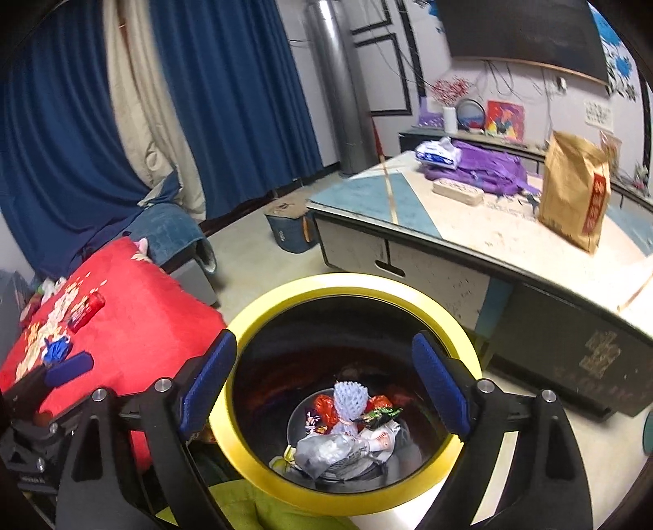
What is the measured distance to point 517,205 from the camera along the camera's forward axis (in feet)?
1.774

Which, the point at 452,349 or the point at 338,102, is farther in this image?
the point at 338,102

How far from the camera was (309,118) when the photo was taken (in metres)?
1.940

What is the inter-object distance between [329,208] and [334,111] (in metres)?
1.695

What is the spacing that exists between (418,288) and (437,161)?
44.8 cm

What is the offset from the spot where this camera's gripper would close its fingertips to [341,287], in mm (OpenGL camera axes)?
(20, 12, -180)

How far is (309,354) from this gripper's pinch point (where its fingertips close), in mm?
241

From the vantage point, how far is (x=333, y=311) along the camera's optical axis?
1.059ft

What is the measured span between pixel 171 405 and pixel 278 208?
1.332m

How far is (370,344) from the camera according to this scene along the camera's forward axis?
0.342 m

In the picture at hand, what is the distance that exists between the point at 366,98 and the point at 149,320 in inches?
91.11

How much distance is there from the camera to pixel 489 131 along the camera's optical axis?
4.207 ft

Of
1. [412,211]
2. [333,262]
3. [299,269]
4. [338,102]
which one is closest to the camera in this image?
[412,211]

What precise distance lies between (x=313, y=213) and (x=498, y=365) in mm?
790

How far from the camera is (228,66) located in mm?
1358

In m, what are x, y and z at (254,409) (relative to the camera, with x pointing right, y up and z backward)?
(-0.087, -0.175, -0.264)

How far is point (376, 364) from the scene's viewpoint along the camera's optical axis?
0.358m

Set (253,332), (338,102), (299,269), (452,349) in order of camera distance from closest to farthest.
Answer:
(452,349)
(253,332)
(299,269)
(338,102)

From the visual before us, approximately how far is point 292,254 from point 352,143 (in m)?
1.290

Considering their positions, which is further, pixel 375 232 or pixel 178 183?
pixel 178 183

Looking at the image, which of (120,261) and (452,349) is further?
(120,261)

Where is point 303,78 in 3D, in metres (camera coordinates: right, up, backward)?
(-0.190, 1.714, -1.782)

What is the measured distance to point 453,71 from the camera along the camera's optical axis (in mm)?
1242

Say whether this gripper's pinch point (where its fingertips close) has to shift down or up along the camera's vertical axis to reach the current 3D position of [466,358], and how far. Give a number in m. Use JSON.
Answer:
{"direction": "down", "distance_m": 0.056}

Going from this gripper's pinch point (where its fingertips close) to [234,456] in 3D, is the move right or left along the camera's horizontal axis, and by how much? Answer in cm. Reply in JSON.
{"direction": "left", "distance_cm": 7.3}

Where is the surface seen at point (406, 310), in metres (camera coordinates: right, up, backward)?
(0.100, -0.052, -0.291)

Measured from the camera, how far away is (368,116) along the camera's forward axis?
6.370 feet
